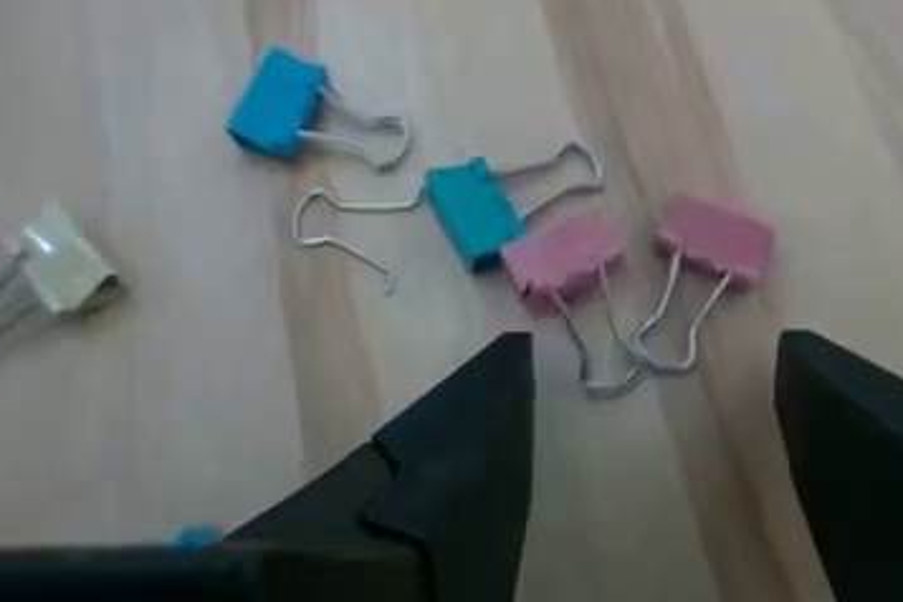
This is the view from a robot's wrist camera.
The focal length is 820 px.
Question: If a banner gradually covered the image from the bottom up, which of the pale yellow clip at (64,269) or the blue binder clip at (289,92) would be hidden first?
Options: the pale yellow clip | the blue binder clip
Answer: the pale yellow clip

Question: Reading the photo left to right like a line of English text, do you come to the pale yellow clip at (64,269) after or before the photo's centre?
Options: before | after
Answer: before

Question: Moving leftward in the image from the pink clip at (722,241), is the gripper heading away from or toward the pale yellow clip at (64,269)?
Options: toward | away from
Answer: toward

